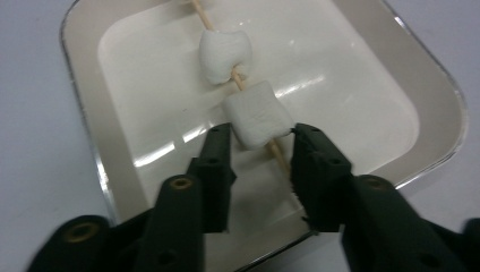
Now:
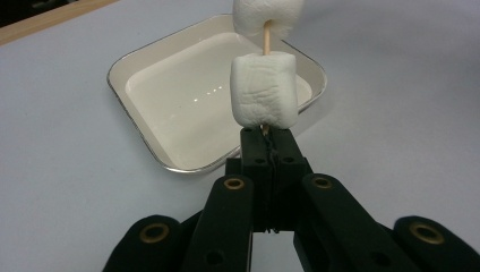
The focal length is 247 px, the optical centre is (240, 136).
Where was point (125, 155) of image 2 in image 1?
[81, 184]
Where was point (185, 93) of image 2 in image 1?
[196, 80]
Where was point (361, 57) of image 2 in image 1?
out of view
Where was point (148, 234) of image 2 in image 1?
on the gripper
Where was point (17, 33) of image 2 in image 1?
out of view
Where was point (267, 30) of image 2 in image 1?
moved
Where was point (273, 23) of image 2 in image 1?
moved
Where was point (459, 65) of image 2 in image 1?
out of view
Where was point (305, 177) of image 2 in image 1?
on the gripper
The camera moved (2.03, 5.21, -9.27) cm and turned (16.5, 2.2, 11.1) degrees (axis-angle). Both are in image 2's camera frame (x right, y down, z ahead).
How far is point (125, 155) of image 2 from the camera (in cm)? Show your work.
In image 1: (81, 184)
Lens distortion: small
Without the rotation = (81, 184) rotated by (-16.5, -2.2, -11.1) degrees = (67, 304)
Parallax in y = 304 - 155 = 149 px
Pixels from centre = 304 - 136 = 168 px
Depth = (focal length * move down - pixels from centre * move ahead) / parallax = (247 * 5.21 - 168 * (-9.27)) / 149 = (1286.87 - (-1557.36)) / 149 = 2844.23 / 149 = 19.1 cm
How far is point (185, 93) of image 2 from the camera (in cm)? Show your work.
In image 1: (196, 80)
Lens distortion: small
Without the rotation = (196, 80) rotated by (-16.5, -2.2, -11.1) degrees = (184, 162)
Parallax in y = 162 - 93 = 69 px
Pixels from centre = 162 - 136 = 26 px
Depth = (focal length * move down - pixels from centre * move ahead) / parallax = (247 * 5.21 - 26 * (-9.27)) / 69 = (1286.87 - (-241.02)) / 69 = 1527.89 / 69 = 22.1 cm
